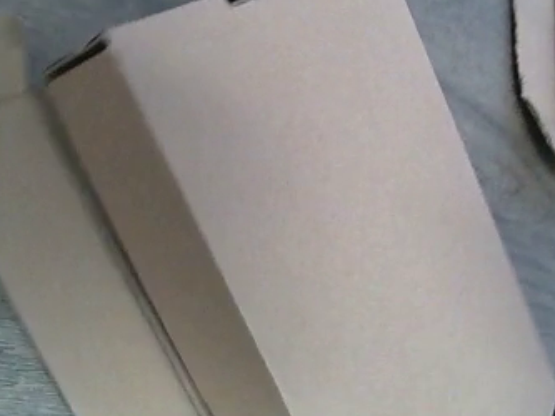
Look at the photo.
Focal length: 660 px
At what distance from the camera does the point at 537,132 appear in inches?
14.3 inches
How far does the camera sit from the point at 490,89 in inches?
13.1 inches
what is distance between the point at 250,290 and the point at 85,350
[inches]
1.8 inches
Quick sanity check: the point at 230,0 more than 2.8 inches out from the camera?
yes
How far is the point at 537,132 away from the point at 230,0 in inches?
9.8 inches
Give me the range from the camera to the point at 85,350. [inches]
6.5 inches
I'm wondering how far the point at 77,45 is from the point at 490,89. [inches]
9.0 inches
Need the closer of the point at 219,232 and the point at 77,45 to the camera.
the point at 219,232
